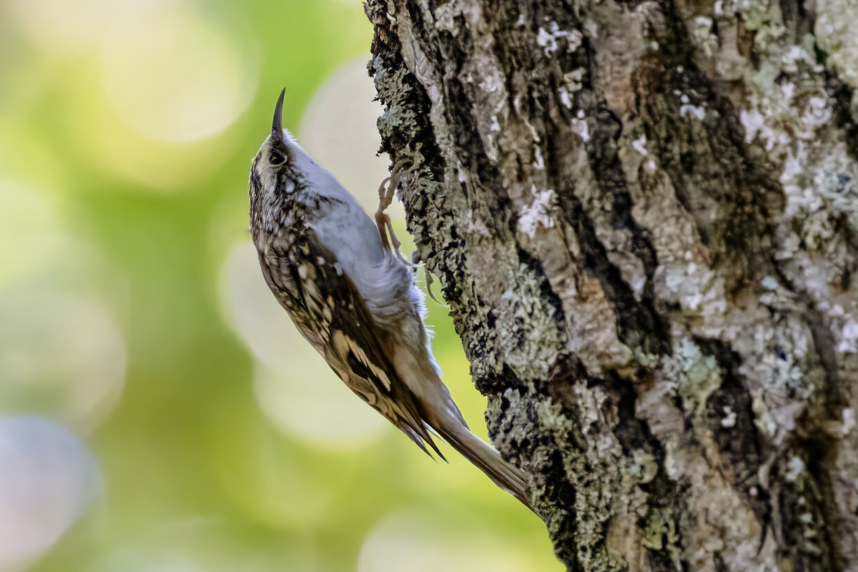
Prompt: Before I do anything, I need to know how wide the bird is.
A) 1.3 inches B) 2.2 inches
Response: A

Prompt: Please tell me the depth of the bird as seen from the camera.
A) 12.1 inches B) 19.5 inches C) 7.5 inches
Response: A

